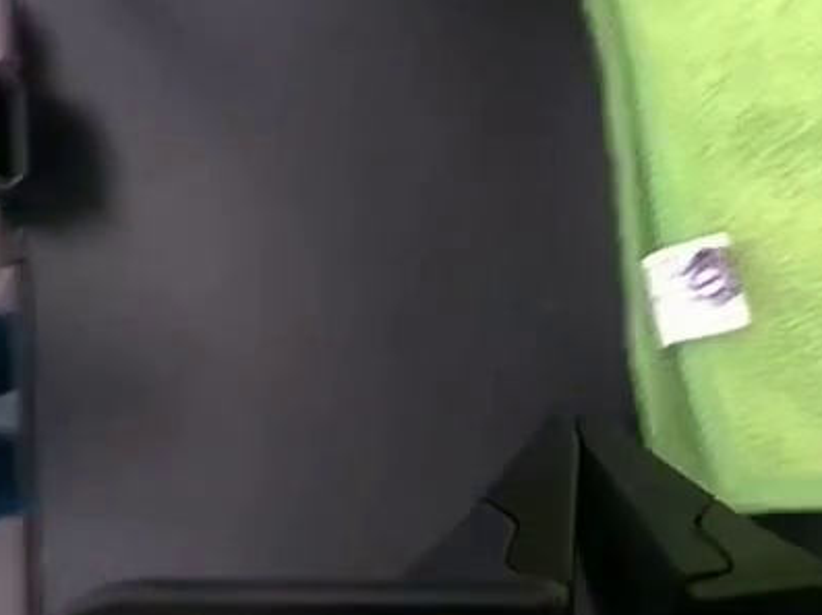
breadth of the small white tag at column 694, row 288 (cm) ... 2
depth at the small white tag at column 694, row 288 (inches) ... 6
